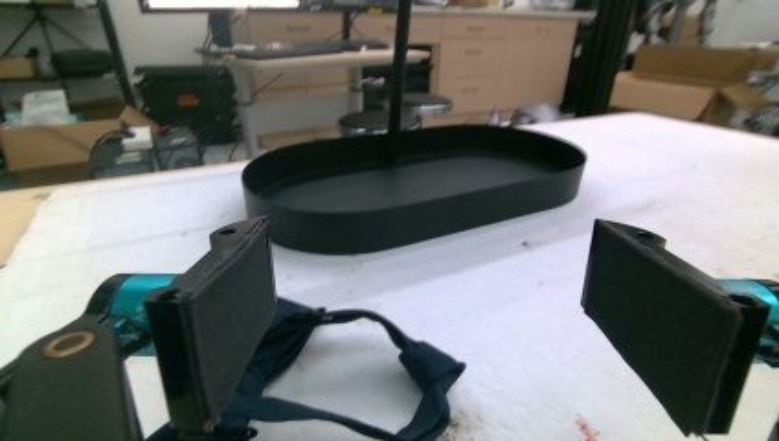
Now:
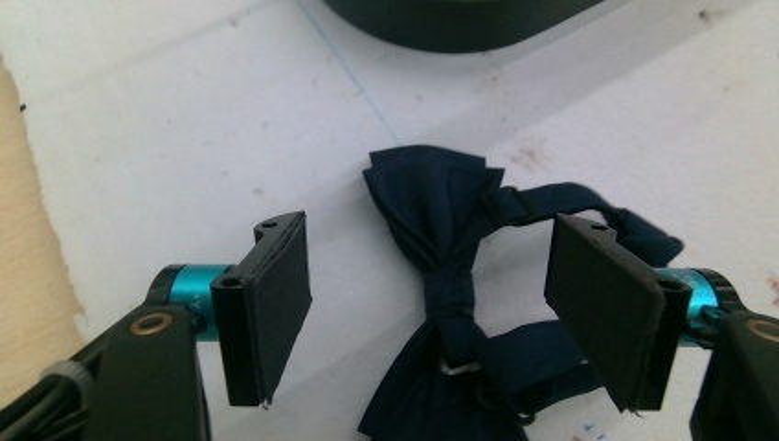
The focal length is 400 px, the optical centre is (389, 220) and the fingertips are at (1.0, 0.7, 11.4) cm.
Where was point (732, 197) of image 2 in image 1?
[541, 352]
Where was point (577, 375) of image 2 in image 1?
out of view
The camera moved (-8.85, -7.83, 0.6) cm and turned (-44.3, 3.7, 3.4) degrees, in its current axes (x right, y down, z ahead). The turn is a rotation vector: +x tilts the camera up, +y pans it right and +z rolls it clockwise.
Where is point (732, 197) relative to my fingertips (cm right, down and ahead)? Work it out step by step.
Same point in image 1: (541, 352)
Lens distortion: small
Without the rotation = (541, 352) rotated by (44.3, -3.7, -3.4) degrees = (518, 16)
Shift in x = 518 - 732 = -214 px
Pixels from centre = 518 - 389 = 129 px
Depth = (focal length * move right - pixels from centre * move ahead) / shift = (400 * (-8.85) - 129 * 0.6) / (-214) = (-3540 - 77.4) / (-214) = -3617.4 / (-214) = 16.9 cm
Right of the camera = (x - centre x) * depth / focal length = (732 - 389) * 16.9 / 400 = 14.5 cm
Down from the camera = (y - centre y) * depth / focal length = (197 - 220) * 16.9 / 400 = -1.0 cm
Offset = (right, down, depth) - fingertips = (14.5, -1.0, 16.9) - (1.0, 0.7, 11.4) = (13.5, -1.7, 5.5) cm
Between the fingers? no
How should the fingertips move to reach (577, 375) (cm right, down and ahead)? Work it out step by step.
Same point in image 1: out of view, so can't triangulate
Depth: about 11.3 cm
Right of the camera = (x - centre x) * depth / focal length = (577 - 389) * 11.3 / 400 = 5.3 cm
Down from the camera = (y - centre y) * depth / focal length = (375 - 220) * 11.3 / 400 = 4.4 cm
Offset = (right, down, depth) - fingertips = (5.3, 4.4, 11.3) - (1.0, 0.7, 11.4) = (4.3, 3.7, -0.1) cm
Between the fingers? no
